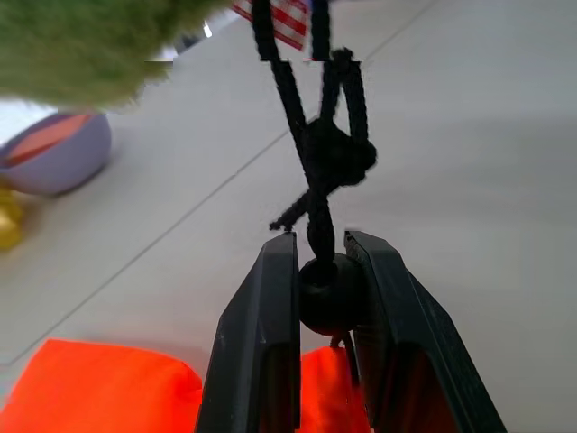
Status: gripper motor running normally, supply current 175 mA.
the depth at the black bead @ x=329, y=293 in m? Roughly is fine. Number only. 0.08
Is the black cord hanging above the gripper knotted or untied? Knotted
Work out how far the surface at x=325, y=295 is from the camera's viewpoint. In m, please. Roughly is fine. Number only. 0.08
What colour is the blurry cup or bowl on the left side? The blurry cup or bowl is light purple on the outside.
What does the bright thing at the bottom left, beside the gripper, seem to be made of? Fabric, by the look of it
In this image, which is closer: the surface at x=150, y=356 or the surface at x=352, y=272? surface at x=352, y=272
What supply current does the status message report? 175 mA
